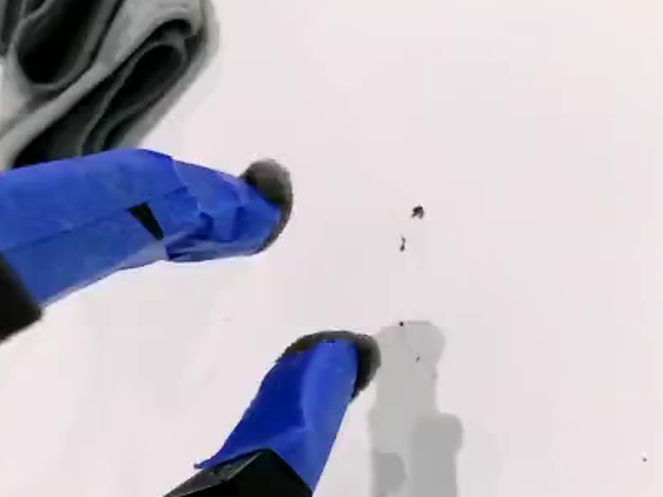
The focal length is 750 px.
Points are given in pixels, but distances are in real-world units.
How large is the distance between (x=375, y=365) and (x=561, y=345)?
42 mm

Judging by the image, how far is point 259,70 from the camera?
0.788 feet

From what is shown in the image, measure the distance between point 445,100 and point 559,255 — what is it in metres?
0.055

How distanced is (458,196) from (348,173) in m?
0.037

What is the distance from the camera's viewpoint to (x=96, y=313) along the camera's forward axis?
9.88 inches

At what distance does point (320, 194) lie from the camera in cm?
19.8

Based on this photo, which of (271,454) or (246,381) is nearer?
(271,454)

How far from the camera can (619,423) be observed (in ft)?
0.403

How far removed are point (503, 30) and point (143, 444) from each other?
0.143 m

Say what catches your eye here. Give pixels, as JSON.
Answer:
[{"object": "towel", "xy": [87, 25]}]

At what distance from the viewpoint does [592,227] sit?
13.9cm

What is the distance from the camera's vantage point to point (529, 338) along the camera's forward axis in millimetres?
141

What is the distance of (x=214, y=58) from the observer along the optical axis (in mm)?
262

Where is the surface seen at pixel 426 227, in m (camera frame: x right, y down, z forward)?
(0.022, -0.005, 0.169)

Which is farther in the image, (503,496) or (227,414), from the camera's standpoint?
(227,414)

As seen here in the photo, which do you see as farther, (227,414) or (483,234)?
(227,414)

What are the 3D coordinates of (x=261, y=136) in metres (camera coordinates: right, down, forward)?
(-0.021, -0.033, 0.226)

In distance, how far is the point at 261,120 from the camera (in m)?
0.229
